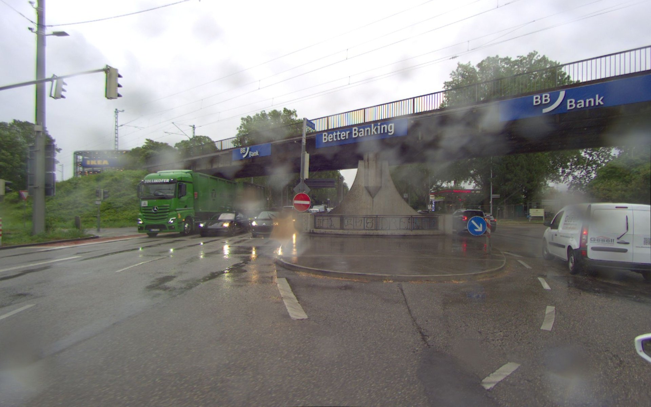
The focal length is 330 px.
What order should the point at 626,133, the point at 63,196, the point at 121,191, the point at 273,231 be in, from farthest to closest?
the point at 63,196
the point at 121,191
the point at 626,133
the point at 273,231

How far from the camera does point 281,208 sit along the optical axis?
35.5 feet

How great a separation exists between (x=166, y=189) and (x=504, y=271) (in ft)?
63.4

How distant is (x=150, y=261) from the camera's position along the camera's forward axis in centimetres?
962

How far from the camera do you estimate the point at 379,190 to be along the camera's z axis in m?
20.7

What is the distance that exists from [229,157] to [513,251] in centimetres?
2591

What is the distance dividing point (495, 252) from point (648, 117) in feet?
34.8

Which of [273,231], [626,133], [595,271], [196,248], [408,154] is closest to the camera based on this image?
[595,271]

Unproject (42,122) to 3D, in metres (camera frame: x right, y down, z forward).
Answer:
(-14.55, -4.10, 17.01)

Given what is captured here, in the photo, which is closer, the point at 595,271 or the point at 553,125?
the point at 595,271

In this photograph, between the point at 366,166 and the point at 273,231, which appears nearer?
the point at 273,231

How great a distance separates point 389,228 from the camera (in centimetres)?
1666

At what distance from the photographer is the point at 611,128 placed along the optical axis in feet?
53.8

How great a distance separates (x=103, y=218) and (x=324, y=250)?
27.2 meters

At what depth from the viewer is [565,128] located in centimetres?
1608

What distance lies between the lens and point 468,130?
17.2 m

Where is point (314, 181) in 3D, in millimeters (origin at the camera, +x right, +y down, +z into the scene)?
(-441, -751, 10935)

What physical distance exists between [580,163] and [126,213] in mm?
61036

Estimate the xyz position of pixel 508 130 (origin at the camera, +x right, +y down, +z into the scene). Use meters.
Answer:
(10.43, -4.21, 19.27)

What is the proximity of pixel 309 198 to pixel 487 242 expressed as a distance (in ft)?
19.1

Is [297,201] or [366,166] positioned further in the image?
[366,166]

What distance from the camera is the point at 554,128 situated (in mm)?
16342

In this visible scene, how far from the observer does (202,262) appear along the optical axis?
9.65 m
